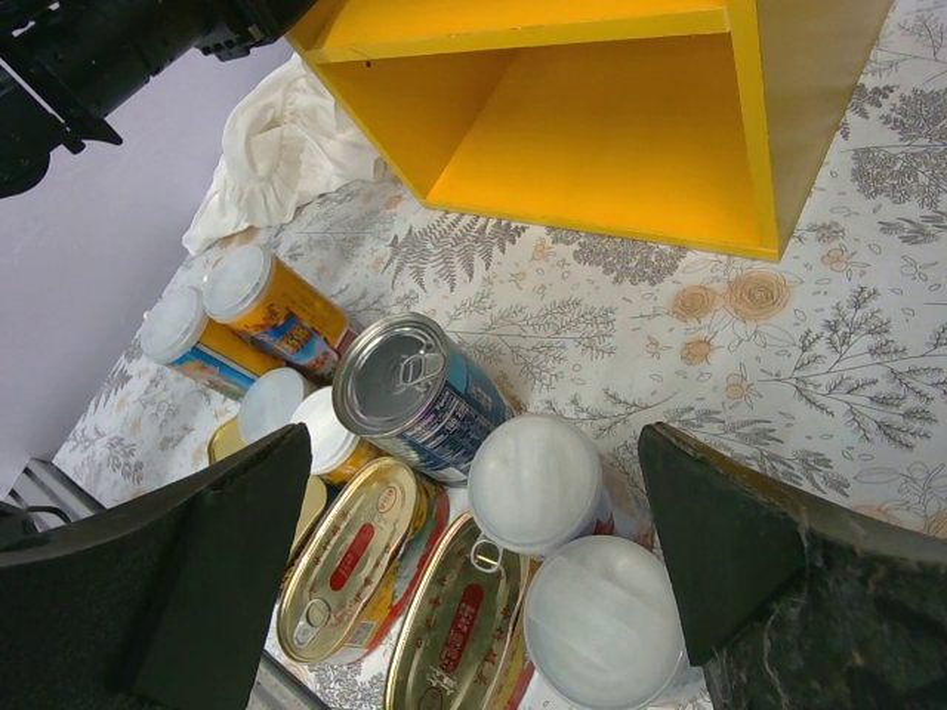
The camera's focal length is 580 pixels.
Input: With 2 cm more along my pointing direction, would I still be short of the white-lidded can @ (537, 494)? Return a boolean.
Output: True
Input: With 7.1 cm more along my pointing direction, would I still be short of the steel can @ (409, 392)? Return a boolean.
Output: True
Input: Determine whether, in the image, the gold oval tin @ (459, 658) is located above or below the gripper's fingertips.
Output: Below
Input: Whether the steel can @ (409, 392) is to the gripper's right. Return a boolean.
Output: False
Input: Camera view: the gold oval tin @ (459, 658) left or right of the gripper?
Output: left
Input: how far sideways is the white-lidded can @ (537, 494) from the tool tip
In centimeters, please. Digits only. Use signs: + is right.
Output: 2.7
